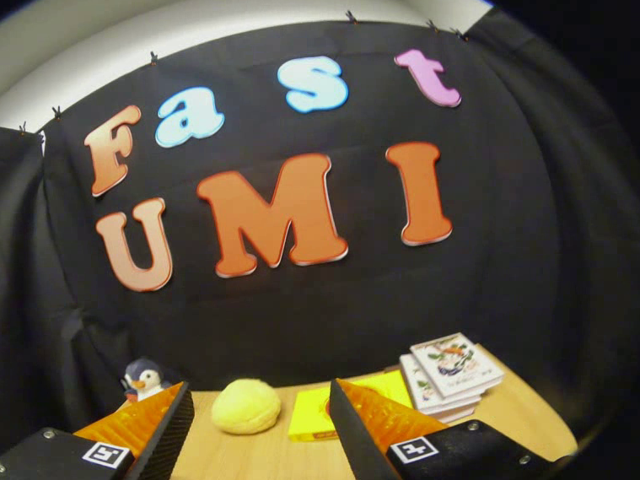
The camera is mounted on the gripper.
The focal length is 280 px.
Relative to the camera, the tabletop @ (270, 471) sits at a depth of 36.0 cm.
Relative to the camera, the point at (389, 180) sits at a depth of 75.8 cm.
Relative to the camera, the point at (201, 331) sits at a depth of 79.1 cm.
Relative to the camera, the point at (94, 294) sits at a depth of 81.3 cm.
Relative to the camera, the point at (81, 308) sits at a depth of 79.4 cm.
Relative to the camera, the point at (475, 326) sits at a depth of 78.9 cm.
